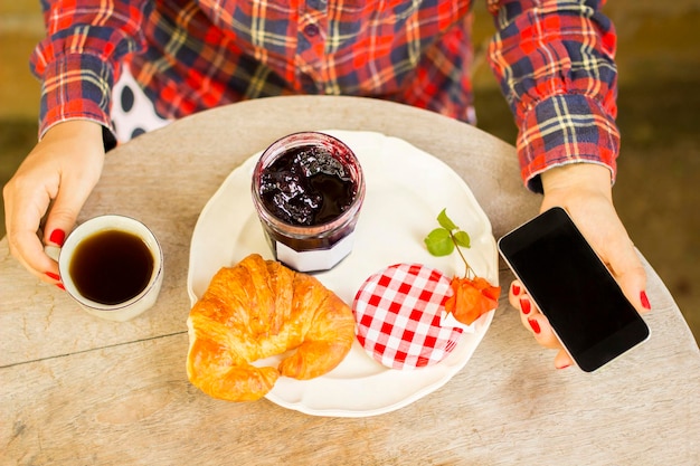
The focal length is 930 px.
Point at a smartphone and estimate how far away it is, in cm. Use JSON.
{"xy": [573, 289], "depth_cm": 69.2}
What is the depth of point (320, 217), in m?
0.687
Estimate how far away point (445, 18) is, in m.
0.840
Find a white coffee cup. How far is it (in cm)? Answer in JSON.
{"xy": [117, 270], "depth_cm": 71.8}
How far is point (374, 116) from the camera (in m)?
0.815
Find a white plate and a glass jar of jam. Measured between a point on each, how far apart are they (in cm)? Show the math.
White plate: at (376, 249), depth ~ 76.4 cm
Glass jar of jam: at (309, 199), depth ~ 68.7 cm
Gap across the image ~ 6.4 cm
Depth gap = 76.4 - 68.7 = 7.7 cm
Distance = sqrt(gap across the image**2 + depth gap**2) = sqrt(6.4**2 + 7.7**2) = 10.0 cm
